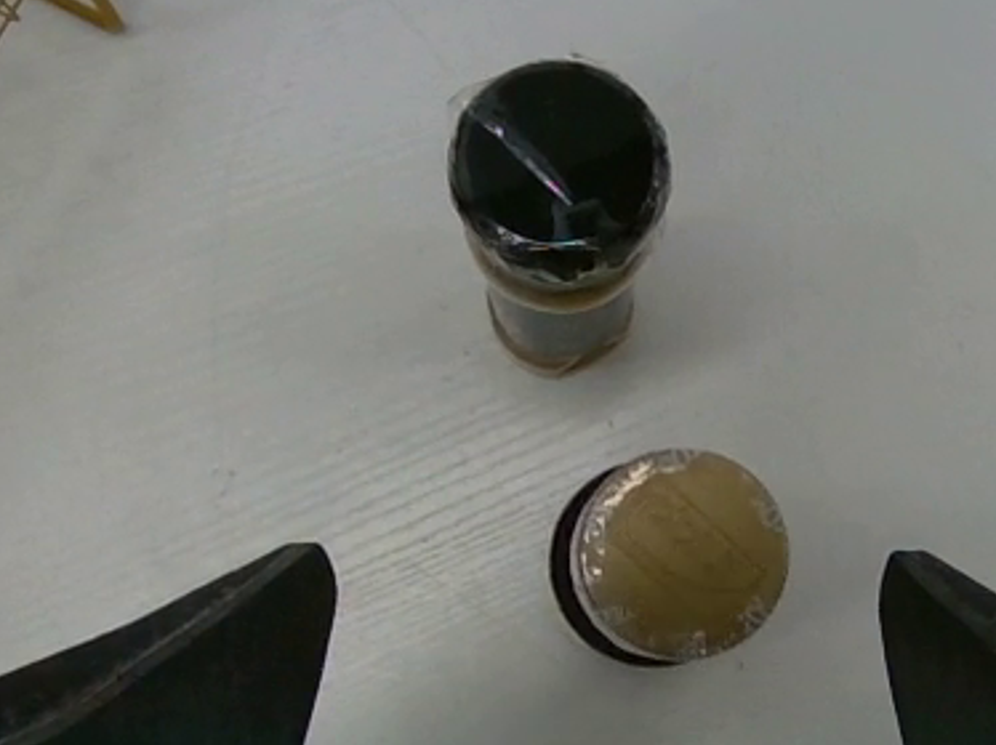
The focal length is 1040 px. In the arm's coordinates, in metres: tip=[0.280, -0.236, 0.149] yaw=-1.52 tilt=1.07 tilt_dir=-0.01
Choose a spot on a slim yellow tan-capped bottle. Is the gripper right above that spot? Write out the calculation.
Slim yellow tan-capped bottle: pixel (669, 557)
Where the gripper would land: (605, 571)
Error right in the image ≈ 0.007 m
Error up in the image ≈ 0.001 m
Image right, in the arm's axes = (cos(yaw), sin(yaw)) = (cos(-1.52), sin(-1.52)) = (0.051, -0.999)
Image up, in the arm's axes = (-sin(yaw), cos(yaw)) = (0.999, 0.051)
Move = error right · image right + error up · image up = 0.007 · (0.051, -0.999) + 0.001 · (0.999, 0.051) = (0.001, -0.007) m
Goal = tip + move = (0.280, -0.236) + (0.001, -0.007) = (0.281, -0.243) m
Distance to move = √(0.001² + (-0.007)²) = 0.007 m
Lined up (within 0.02 m)? 0.007 < 0.02, so yes
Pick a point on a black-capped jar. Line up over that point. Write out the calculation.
Black-capped jar: pixel (563, 198)
Where the gripper would land: (605, 571)
Error right in the image ≈ -0.007 m
Error up in the image ≈ 0.068 m
Image right, in the arm's axes = (cos(yaw), sin(yaw)) = (cos(-1.52), sin(-1.52)) = (0.051, -0.999)
Image up, in the arm's axes = (-sin(yaw), cos(yaw)) = (0.999, 0.051)
Move = error right · image right + error up · image up = -0.007 · (0.051, -0.999) + 0.068 · (0.999, 0.051) = (0.068, 0.010) m
Goal = tip + move = (0.280, -0.236) + (0.068, 0.010) = (0.348, -0.226) m
Distance to move = √(0.068² + 0.010²) = 0.069 m
Lined up to begin with (within 0.02 m)? 0.069 ≥ 0.02, so no
